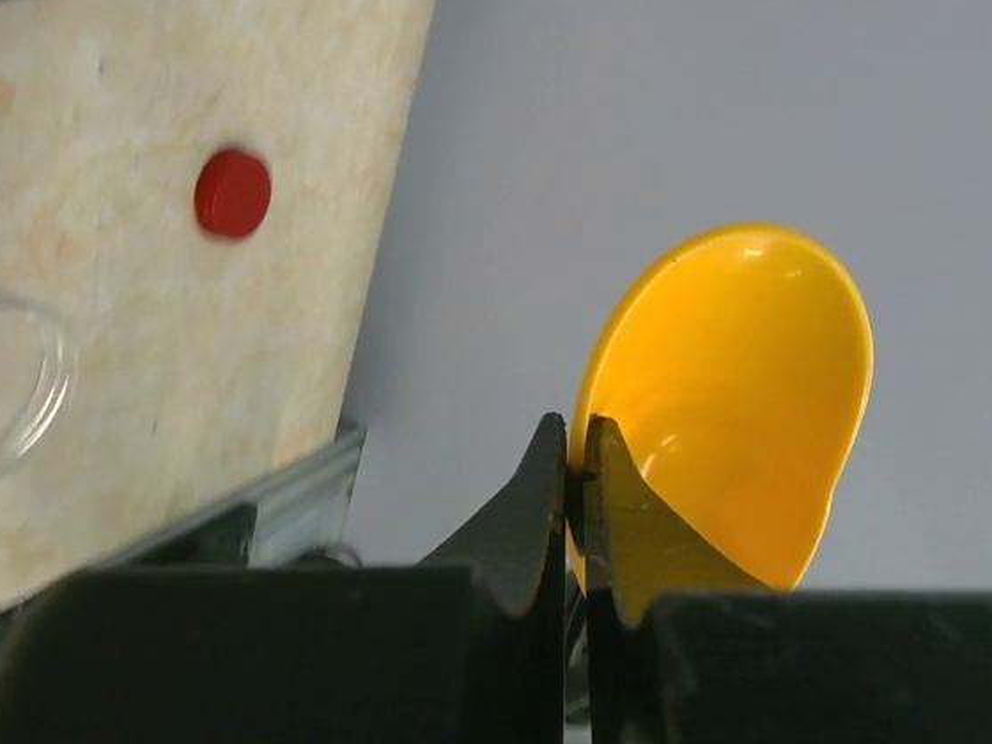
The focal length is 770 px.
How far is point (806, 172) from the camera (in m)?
0.745
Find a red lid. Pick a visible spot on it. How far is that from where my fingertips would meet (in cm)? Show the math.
Where the fingertips would meet: at (581, 433), depth ≈ 14.9 cm
Red lid: at (232, 193), depth ≈ 49.8 cm
Ahead = object depth - fingertip depth = 49.8 - 14.9 = 34.9 cm
Right of the fingertips ≈ -22.8 cm
Down from the fingertips ≈ -11.0 cm
Total distance = √(ahead² + right² + down²) = √(34.9² + (-22.8)² + (-11.0)²) = 43.1 cm
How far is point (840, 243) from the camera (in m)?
0.748
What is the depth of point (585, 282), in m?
0.798
